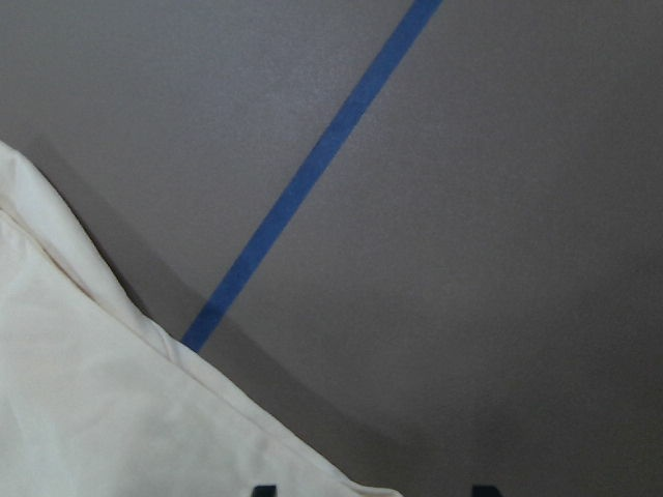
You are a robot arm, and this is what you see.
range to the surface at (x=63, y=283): 8.2in
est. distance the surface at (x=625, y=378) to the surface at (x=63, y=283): 8.5in
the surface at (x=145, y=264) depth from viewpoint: 8.4in
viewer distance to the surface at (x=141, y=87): 9.2in
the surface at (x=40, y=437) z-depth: 7.8in
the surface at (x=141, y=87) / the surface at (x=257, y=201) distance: 3.6in
